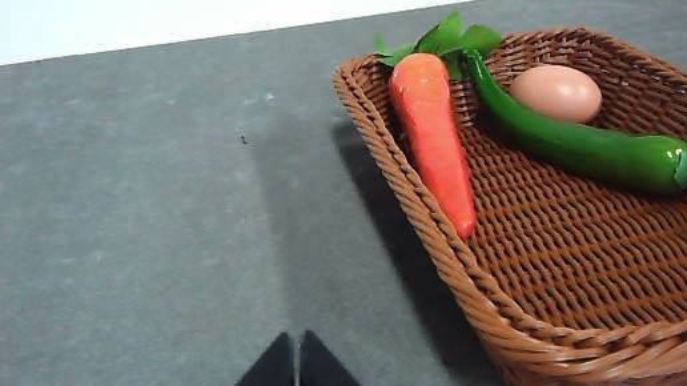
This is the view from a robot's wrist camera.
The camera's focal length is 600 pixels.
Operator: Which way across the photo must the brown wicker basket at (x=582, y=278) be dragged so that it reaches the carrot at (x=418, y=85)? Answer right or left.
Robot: left
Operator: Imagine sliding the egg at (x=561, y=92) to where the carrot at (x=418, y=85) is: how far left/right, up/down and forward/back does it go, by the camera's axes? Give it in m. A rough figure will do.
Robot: left by 0.10 m, then up by 0.00 m, then back by 0.02 m
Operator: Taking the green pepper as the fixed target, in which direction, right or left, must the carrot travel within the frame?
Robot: right
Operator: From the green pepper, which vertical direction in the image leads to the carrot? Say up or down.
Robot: up
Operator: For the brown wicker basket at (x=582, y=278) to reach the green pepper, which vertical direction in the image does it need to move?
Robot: up
